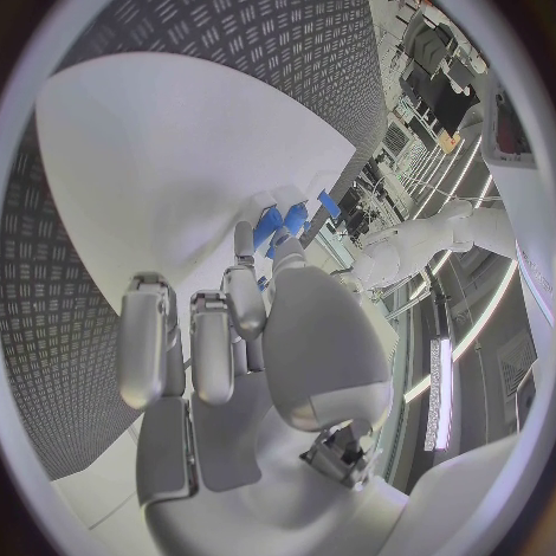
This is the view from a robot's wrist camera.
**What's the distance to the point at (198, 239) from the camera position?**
10.0 centimetres

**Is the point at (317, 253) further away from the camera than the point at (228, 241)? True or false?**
true

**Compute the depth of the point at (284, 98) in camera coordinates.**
7.2 centimetres

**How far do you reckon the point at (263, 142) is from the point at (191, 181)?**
4.9 centimetres

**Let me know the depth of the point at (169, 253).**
8.5 centimetres

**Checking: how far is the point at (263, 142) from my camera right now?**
8.6 centimetres

